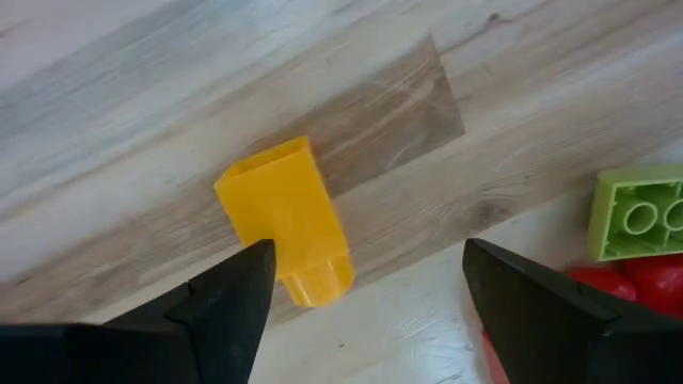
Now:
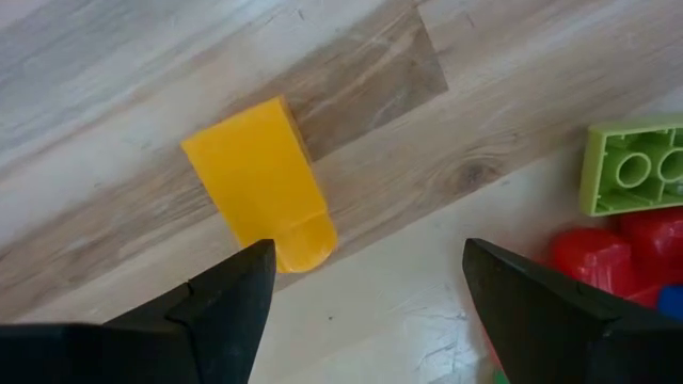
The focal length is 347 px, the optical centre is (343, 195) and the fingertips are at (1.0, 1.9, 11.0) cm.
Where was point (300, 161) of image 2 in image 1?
[323, 197]
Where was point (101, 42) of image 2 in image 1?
[137, 80]
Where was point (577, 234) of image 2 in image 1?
[584, 273]
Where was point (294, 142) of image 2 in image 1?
[317, 179]
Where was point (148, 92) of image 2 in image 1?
[178, 128]
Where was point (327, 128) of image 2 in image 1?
[347, 167]
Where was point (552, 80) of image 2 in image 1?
[564, 127]
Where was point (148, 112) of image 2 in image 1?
[177, 148]
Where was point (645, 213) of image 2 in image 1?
[650, 259]
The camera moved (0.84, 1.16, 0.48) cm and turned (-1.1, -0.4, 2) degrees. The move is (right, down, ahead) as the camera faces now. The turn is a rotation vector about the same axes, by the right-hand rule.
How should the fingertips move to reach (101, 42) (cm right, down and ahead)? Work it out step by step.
In image 1: (137, 80)
Lens distortion: small
Corrected for the turn = (137, 80) rotated by (1.1, 0.4, -2) degrees = (135, 80)
Parallax in y = 80 - 42 = 38 px
Pixels from centre = 80 - 195 = -115 px
Depth = (focal length · move down - pixels from centre · move ahead) / parallax = (347 · 1.16 - (-115) · 0.48) / 38 = (402.52 - (-55.2)) / 38 = 457.72 / 38 = 12.0 cm
Right of the camera ≈ -8.5 cm
Down from the camera ≈ -5.4 cm
Offset = (right, down, depth) - fingertips = (-8.5, -5.4, 12.0) - (1.0, 1.9, 11.0) = (-9.5, -7.3, 1.0) cm
Would the fingertips close on that exact spot? no
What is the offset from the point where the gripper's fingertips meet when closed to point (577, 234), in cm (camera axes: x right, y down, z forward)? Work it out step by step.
In image 1: (584, 273)
Lens distortion: small
Corrected for the turn = (584, 273) rotated by (1.1, 0.4, -2) degrees = (589, 258)
Parallax in y = 258 - 234 = 24 px
Pixels from centre = 258 - 195 = 63 px
Depth = (focal length · move down - pixels from centre · move ahead) / parallax = (347 · 1.16 - 63 · 0.48) / 24 = (402.52 - 30.24) / 24 = 372.28 / 24 = 15.5 cm
Right of the camera ≈ 10.6 cm
Down from the camera ≈ 1.8 cm
Offset = (right, down, depth) - fingertips = (10.6, 1.8, 15.5) - (1.0, 1.9, 11.0) = (9.6, -0.1, 4.5) cm
Would the fingertips close on that exact spot? no
